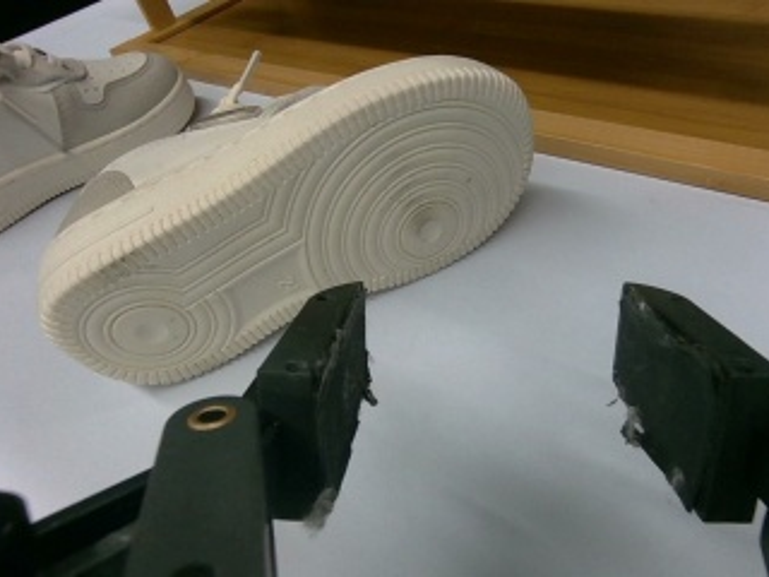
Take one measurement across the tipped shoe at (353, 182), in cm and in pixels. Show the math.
Actual size: about 15.7 cm
Edge pixels: (42, 317), (527, 107)
Size in the image = sqrt((527 - 42)^2 + (317 - 107)^2) = 529 px
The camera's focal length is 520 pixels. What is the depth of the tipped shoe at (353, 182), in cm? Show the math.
Distance from the camera = focal length * actual size / size in the image = 520 * 15.7 / 529 = 15.4 cm
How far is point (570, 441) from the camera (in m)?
0.146
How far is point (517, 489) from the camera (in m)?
0.139
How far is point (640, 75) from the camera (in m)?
0.267
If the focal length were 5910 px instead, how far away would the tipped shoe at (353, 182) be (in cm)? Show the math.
Distance from the camera = focal length * actual size / size in the image = 5910 * 15.7 / 529 = 175.4 cm
